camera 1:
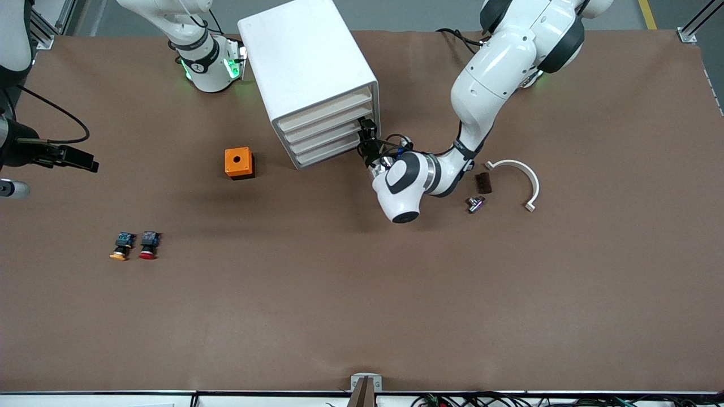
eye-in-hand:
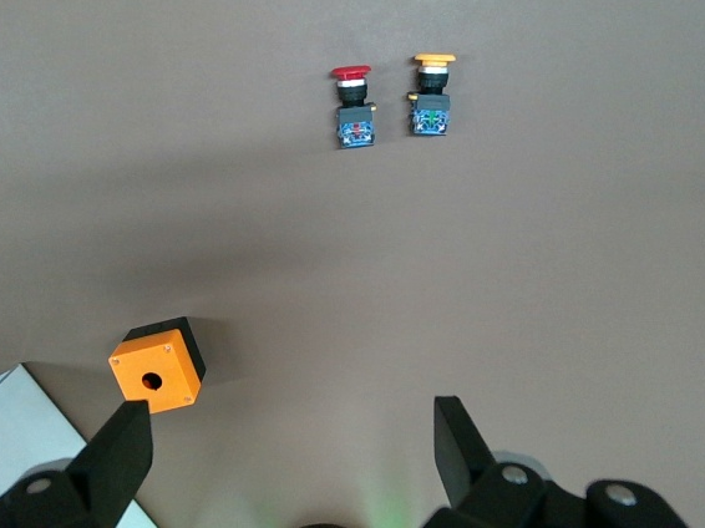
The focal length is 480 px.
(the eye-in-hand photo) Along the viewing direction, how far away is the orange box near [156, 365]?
509 mm

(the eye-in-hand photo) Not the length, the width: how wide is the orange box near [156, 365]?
92 mm

